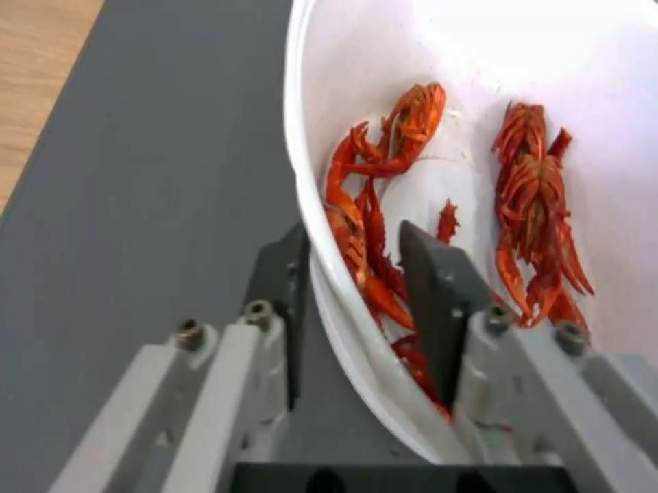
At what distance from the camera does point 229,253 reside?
193 mm

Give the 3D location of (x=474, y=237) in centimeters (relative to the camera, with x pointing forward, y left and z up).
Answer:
(20.5, -8.9, 0.4)

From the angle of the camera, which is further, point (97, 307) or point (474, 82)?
point (474, 82)

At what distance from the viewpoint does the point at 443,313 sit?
0.302ft

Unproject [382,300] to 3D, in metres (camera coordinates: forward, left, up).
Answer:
(0.173, -0.027, -0.021)

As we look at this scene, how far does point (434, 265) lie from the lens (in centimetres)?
9.9

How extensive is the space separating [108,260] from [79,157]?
0.057 m

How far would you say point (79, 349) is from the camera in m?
0.160

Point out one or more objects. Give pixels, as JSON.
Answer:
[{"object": "crayfish shells", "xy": [370, 226]}]

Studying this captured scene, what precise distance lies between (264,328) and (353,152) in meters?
0.126

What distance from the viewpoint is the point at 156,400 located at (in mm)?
66

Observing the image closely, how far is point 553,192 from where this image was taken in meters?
0.189

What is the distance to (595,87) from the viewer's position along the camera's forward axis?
195 millimetres

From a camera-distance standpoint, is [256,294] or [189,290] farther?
[189,290]

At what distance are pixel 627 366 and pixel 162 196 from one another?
0.211m

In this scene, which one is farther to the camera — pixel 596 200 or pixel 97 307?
pixel 596 200

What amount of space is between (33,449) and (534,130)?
0.290m

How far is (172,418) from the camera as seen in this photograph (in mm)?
72
